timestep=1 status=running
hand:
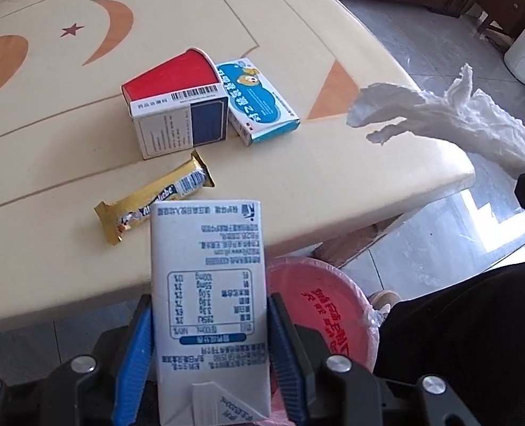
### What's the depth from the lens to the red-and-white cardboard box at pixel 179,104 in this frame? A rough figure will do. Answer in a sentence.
In this image, the depth of the red-and-white cardboard box at pixel 179,104 is roughly 26 cm.

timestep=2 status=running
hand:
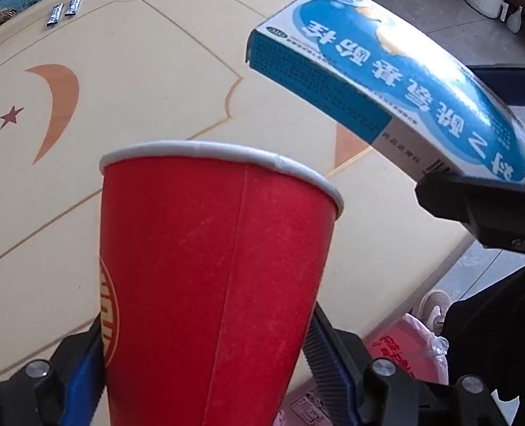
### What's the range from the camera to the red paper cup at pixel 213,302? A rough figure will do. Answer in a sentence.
The camera is separated from the red paper cup at pixel 213,302 by 7 cm.

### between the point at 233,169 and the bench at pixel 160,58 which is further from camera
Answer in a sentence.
Between the point at 233,169 and the bench at pixel 160,58, the more distant from the lens is the bench at pixel 160,58.

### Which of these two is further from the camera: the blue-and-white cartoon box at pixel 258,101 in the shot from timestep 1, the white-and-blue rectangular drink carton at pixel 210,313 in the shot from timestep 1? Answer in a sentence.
Of the blue-and-white cartoon box at pixel 258,101 in the shot from timestep 1 and the white-and-blue rectangular drink carton at pixel 210,313 in the shot from timestep 1, the more distant from the viewpoint is the blue-and-white cartoon box.

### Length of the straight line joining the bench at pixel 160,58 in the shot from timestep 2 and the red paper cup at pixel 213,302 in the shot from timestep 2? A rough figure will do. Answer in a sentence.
Between the bench at pixel 160,58 in the shot from timestep 2 and the red paper cup at pixel 213,302 in the shot from timestep 2, the distance is 35 cm.

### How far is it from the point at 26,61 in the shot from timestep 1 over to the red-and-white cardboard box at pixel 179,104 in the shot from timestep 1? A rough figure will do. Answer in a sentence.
Taking depth into account, the point at 26,61 in the shot from timestep 1 and the red-and-white cardboard box at pixel 179,104 in the shot from timestep 1 are 31 cm apart.

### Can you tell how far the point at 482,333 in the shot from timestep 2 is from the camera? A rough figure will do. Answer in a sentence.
The distance between the camera and the point at 482,333 in the shot from timestep 2 comes out to 40 cm.

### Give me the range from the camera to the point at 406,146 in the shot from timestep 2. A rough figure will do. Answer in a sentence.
The distance between the lens and the point at 406,146 in the shot from timestep 2 is 9 cm.

